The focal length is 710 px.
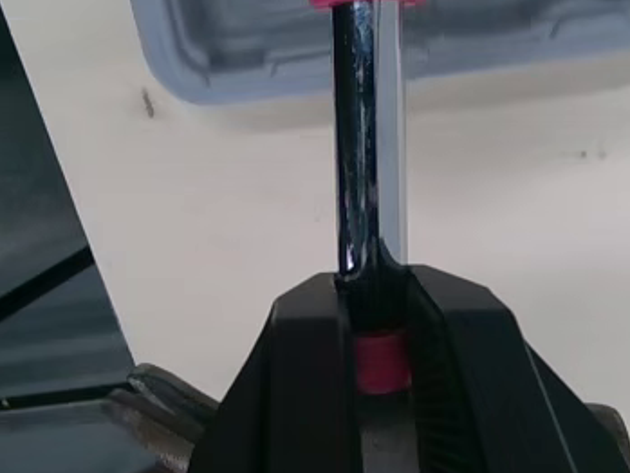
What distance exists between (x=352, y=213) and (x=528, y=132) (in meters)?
0.099

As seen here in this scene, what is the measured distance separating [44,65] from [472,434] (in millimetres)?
163

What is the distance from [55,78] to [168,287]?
66 millimetres

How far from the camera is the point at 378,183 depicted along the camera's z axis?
9.4 centimetres

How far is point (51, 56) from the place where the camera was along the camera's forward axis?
185 millimetres

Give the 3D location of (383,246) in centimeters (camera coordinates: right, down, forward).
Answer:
(0.9, 0.1, 9.5)

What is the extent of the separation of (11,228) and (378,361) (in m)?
0.248

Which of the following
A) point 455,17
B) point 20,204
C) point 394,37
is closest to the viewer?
point 394,37

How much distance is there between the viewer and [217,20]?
16.8 cm

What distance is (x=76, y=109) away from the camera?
0.191 m

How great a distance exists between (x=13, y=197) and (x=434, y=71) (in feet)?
0.689

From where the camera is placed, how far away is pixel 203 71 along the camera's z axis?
0.166 meters

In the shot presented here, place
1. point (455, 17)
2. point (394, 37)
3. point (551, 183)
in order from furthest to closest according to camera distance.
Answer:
point (551, 183) > point (455, 17) > point (394, 37)

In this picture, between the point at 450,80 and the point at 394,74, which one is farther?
the point at 450,80

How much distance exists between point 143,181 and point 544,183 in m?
0.106

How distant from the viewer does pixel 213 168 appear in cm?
19.2

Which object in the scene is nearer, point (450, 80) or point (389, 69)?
point (389, 69)

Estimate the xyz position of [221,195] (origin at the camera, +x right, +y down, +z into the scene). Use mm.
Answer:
(-26, -11, 194)

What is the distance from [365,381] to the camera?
0.097 m

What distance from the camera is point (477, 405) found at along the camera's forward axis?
0.215 ft

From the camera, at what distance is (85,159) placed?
196 millimetres

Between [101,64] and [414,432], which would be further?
[101,64]

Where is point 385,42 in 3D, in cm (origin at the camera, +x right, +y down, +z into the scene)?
(0.9, -2.5, 9.1)
